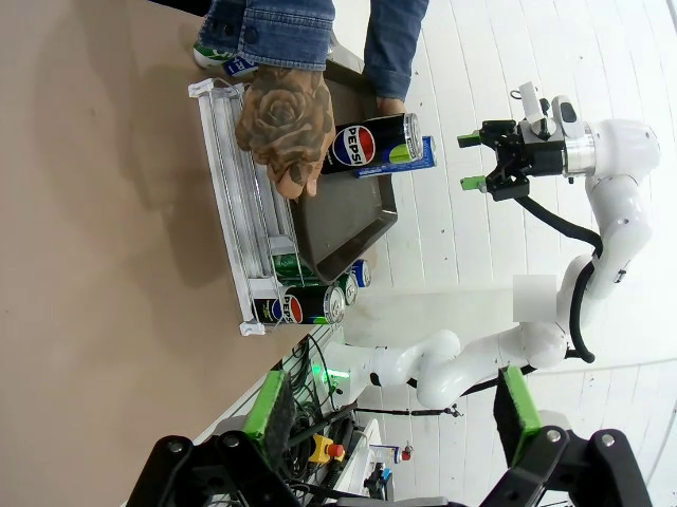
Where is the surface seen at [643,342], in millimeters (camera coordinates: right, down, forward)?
(1701, 473, 1599)

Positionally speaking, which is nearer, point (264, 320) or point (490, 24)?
point (264, 320)

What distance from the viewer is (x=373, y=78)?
0.68m

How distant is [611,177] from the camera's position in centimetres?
47.6

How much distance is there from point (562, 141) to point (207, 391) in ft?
2.02

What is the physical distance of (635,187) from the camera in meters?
0.46

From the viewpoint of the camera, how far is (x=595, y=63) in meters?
1.43

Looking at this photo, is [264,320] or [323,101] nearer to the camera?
[323,101]

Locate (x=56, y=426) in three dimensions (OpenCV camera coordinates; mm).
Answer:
(-275, 166, 278)

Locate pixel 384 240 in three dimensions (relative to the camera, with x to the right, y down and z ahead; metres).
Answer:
(0.264, -0.096, 2.110)

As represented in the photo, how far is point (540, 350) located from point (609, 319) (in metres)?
1.37

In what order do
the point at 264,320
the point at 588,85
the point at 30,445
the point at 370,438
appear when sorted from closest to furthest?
the point at 30,445, the point at 264,320, the point at 370,438, the point at 588,85

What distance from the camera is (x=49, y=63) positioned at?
276mm

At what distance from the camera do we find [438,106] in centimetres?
182.3

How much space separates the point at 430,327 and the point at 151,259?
185.0 cm

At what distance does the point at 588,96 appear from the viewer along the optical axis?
1.49 metres

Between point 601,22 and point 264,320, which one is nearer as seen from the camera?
point 264,320

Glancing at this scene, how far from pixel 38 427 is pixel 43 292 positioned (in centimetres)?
13.3

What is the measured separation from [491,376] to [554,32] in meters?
1.70

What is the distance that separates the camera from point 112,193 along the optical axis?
36.9 cm

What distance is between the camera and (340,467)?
3.651 feet

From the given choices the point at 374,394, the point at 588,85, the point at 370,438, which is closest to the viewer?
the point at 370,438

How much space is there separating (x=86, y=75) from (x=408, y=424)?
2.39 m
